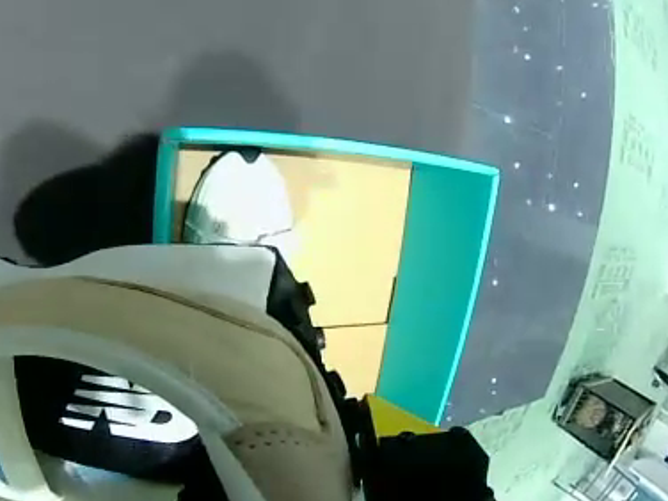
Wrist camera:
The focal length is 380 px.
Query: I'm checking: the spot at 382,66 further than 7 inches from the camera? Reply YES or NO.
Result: YES
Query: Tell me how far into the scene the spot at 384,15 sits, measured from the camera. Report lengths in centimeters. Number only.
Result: 39.1
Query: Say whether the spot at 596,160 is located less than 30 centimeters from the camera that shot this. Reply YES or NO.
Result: NO
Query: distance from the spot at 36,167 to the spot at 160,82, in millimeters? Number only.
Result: 159
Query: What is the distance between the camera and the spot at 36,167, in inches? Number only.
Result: 11.5
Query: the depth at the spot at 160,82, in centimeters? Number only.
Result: 32.5
